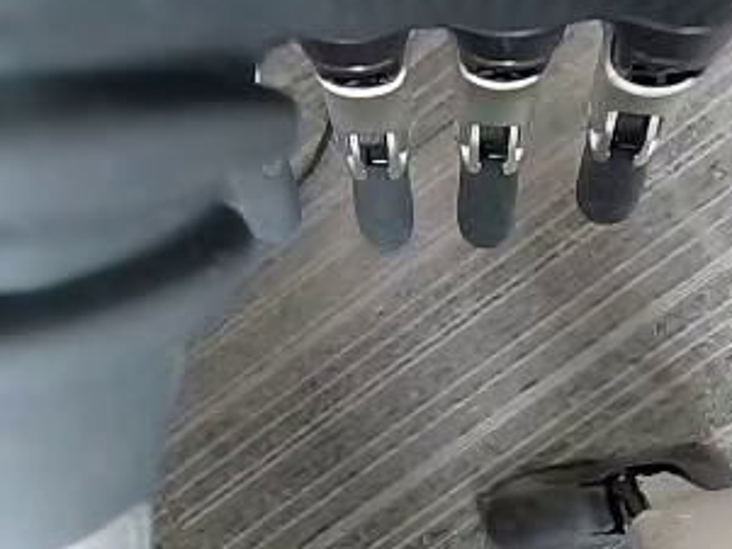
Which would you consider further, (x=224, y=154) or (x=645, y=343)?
(x=645, y=343)

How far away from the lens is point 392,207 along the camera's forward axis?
18.7 cm

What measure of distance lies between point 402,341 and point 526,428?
114 millimetres

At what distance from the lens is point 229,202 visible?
62 mm

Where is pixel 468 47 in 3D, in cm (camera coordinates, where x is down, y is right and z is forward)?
(-4.4, 2.0, 15.3)

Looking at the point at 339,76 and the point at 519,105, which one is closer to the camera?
the point at 339,76

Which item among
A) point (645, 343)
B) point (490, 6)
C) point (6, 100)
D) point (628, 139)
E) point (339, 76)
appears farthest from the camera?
point (645, 343)

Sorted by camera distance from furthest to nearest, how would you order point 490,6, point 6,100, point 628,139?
1. point 628,139
2. point 490,6
3. point 6,100

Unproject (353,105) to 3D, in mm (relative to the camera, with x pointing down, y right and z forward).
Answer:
(-32, -2, 151)

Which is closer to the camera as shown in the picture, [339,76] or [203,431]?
[339,76]

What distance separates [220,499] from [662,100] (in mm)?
528

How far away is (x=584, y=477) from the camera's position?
526 millimetres

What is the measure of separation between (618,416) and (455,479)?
0.425ft

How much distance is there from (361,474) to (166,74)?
1.806 ft

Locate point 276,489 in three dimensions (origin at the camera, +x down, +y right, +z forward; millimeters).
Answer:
(168, -70, 592)

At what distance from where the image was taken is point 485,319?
567 millimetres

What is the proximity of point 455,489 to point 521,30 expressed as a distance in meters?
0.509

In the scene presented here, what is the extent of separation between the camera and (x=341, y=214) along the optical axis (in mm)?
595

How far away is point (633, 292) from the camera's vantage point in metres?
0.545

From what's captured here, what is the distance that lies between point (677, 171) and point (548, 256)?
109 millimetres

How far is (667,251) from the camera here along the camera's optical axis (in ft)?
1.776

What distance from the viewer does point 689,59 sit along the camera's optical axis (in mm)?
130

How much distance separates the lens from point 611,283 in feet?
1.801
